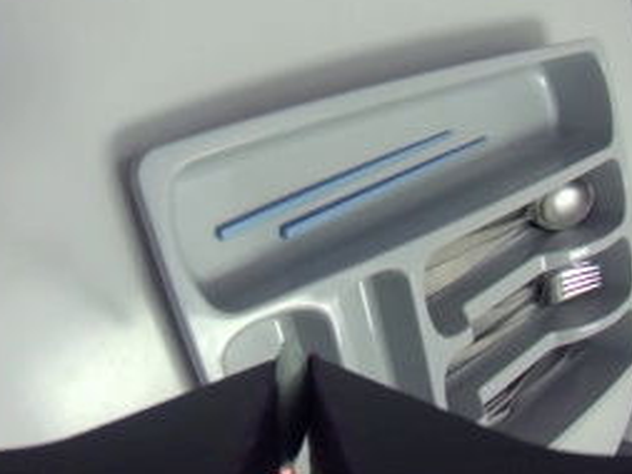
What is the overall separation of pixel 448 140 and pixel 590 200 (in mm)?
149

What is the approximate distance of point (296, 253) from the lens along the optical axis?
1.009 ft

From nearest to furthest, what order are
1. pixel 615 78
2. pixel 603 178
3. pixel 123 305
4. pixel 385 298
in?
pixel 123 305, pixel 385 298, pixel 603 178, pixel 615 78

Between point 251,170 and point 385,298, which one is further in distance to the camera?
point 385,298

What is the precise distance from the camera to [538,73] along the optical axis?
16.71 inches

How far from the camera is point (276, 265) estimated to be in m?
0.300

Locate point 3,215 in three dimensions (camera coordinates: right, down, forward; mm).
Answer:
(-141, -9, 230)

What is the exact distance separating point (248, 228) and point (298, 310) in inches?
1.99

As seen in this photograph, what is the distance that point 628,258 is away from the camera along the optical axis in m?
0.421

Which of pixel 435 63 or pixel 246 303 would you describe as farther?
pixel 435 63

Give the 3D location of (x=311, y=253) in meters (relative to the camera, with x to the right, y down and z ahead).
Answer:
(-0.003, 0.009, 0.310)

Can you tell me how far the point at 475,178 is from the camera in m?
0.383

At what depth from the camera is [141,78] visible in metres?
0.261

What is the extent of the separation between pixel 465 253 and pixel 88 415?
25.8 cm

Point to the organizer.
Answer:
(171, 225)

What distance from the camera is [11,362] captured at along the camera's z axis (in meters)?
0.234

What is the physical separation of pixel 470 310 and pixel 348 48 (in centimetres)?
18.3

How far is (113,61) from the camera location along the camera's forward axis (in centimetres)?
25.3
